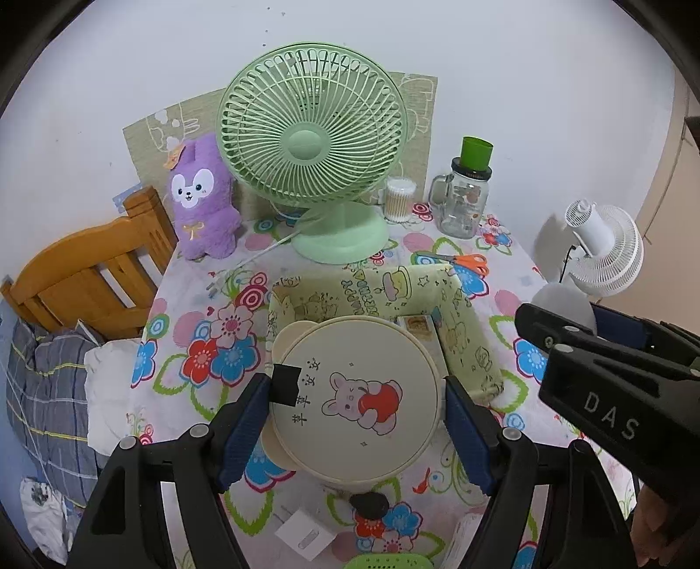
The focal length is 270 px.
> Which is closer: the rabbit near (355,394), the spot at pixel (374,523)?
The rabbit near (355,394).
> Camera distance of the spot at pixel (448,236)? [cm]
47.8 centimeters.
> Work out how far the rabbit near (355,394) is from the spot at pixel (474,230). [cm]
45.1 centimeters.
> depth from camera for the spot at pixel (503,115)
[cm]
40.1 centimeters.
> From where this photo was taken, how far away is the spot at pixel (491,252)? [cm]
45.1 centimeters.
